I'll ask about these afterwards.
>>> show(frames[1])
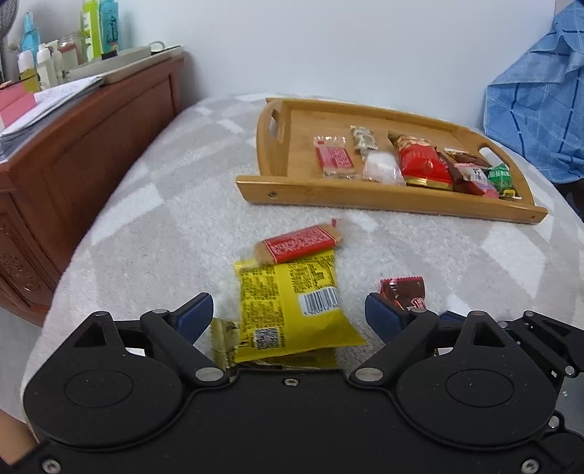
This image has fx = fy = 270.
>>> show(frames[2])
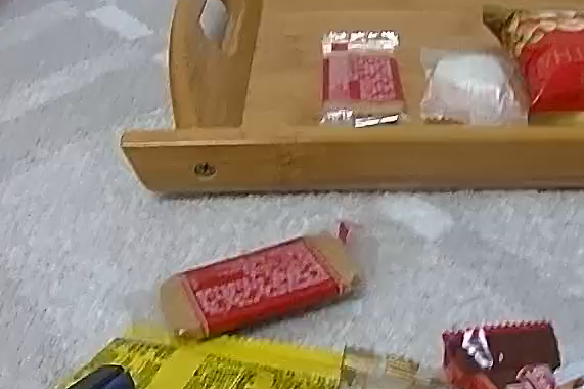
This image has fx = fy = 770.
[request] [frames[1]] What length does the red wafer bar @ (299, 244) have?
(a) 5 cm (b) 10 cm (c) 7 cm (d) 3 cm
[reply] c
